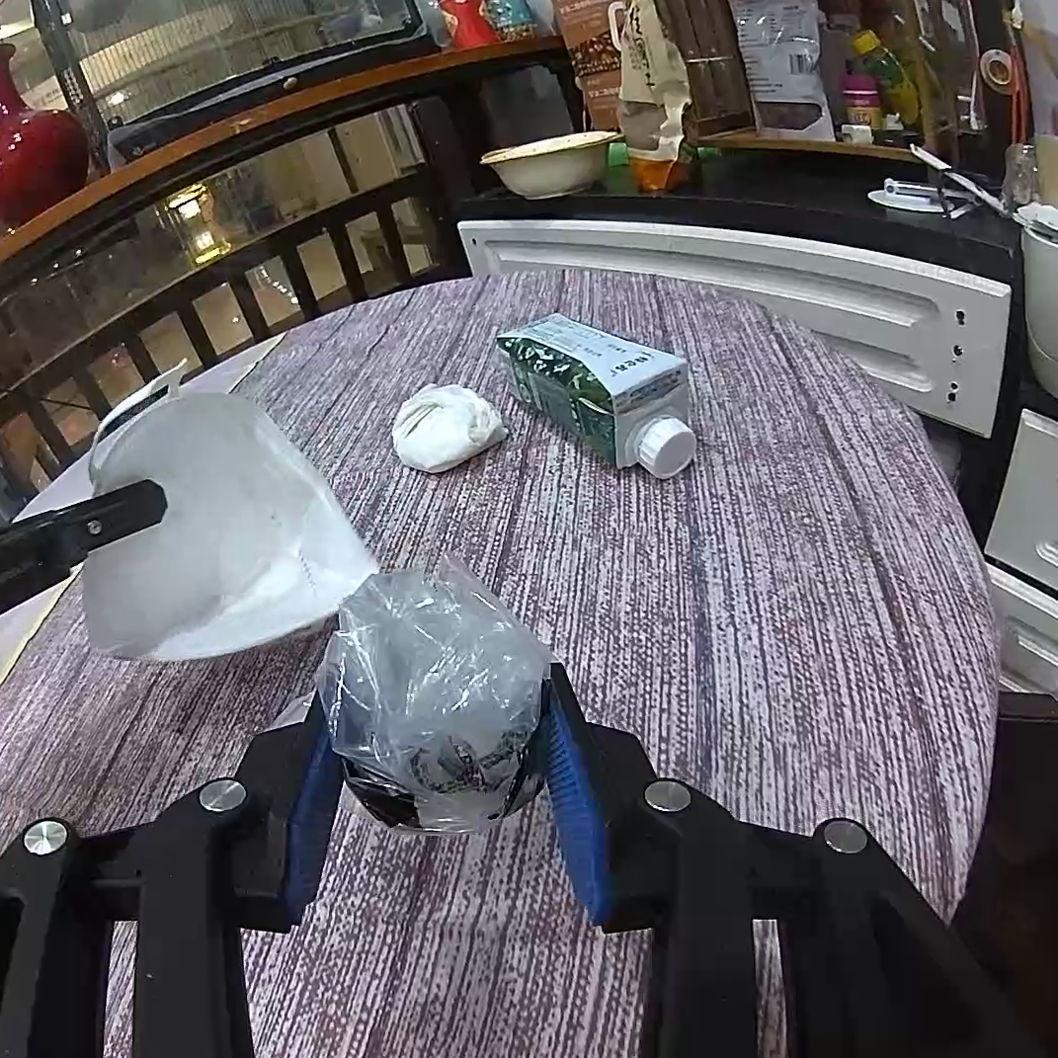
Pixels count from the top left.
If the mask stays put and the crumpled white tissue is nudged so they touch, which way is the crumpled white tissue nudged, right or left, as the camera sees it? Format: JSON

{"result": "left"}

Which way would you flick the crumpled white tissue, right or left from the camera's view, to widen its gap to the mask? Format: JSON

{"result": "right"}

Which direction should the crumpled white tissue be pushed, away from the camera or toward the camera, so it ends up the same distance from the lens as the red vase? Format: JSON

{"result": "away from the camera"}

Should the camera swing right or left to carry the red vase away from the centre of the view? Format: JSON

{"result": "right"}

